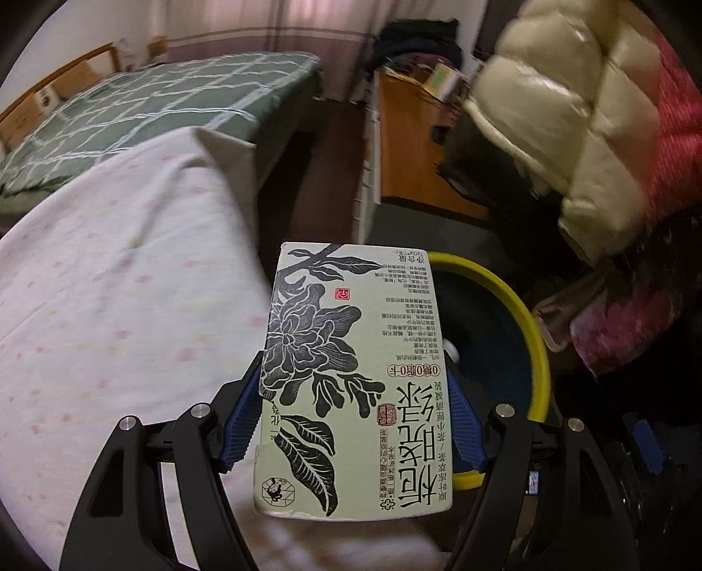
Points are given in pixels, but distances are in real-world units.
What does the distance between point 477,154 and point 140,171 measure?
2.067 ft

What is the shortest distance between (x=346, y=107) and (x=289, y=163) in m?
1.20

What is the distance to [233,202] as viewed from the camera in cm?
23.0

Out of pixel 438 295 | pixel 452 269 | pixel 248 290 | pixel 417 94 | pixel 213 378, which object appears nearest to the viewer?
pixel 213 378

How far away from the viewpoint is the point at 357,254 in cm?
12.6

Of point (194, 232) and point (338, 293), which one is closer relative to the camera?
point (338, 293)

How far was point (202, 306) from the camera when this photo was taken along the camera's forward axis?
0.526ft

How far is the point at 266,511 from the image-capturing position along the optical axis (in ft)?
0.21

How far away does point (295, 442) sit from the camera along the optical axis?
0.08 metres

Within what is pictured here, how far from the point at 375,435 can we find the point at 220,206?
0.705ft

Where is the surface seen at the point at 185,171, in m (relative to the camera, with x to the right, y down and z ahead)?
(-0.161, -0.116, 0.212)

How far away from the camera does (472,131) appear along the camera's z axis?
0.49 m

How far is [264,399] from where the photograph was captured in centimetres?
8.7

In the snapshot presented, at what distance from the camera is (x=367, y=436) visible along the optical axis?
8.3 cm

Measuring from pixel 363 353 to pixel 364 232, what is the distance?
2.066 ft

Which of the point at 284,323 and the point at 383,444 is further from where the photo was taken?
the point at 284,323

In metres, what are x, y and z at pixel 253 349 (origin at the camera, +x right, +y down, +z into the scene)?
(-0.057, 0.036, 0.154)

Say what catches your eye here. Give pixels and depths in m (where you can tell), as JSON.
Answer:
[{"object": "white dotted sheet", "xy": [110, 286]}, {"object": "green checked bed", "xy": [154, 101], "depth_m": 0.758}, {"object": "wooden desk", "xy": [413, 145], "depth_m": 0.714}, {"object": "pale green drink carton", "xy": [356, 374], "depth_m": 0.096}, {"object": "yellow-rimmed trash bin", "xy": [533, 343], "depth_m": 0.255}]
